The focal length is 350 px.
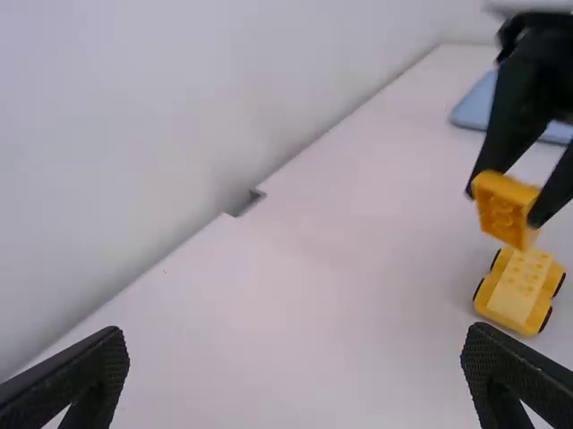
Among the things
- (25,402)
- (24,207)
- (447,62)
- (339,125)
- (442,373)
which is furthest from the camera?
(447,62)

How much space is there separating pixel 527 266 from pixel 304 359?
232 mm

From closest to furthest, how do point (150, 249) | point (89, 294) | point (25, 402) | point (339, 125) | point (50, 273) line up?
1. point (25, 402)
2. point (50, 273)
3. point (89, 294)
4. point (150, 249)
5. point (339, 125)

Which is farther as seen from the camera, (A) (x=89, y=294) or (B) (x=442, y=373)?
(A) (x=89, y=294)

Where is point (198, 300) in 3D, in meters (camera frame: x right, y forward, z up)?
(-0.113, 0.410, -0.098)

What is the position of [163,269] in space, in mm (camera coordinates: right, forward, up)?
(-172, 459, -68)

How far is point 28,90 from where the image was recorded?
0.317 metres

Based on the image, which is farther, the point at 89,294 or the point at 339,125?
the point at 339,125

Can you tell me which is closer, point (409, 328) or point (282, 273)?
point (409, 328)

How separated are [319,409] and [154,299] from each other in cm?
23.5

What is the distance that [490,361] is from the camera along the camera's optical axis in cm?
8.2

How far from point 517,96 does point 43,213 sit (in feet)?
1.390

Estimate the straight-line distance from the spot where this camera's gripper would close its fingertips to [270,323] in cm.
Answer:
28.9

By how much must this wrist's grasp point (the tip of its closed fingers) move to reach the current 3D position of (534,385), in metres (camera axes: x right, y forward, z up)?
(0.047, -0.027, 0.002)

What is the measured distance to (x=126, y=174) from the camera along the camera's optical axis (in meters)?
0.416

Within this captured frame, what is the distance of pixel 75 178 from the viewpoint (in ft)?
1.222

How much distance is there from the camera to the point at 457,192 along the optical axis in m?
0.488

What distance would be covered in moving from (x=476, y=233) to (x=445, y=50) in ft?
2.299

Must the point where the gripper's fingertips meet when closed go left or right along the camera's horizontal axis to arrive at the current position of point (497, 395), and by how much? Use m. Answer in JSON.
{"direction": "right", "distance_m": 0.048}

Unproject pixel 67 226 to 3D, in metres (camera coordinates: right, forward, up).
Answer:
(-0.250, 0.382, -0.010)

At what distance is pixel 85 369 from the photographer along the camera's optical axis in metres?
0.077

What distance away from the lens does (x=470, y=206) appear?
0.463m

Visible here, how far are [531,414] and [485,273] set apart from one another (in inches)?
5.72

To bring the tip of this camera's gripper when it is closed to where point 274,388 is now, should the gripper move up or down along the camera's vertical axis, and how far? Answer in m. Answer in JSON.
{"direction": "down", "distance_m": 0.123}

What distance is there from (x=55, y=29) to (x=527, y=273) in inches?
19.47

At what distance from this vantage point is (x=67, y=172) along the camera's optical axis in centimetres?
36.5

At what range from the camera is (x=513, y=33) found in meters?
0.203
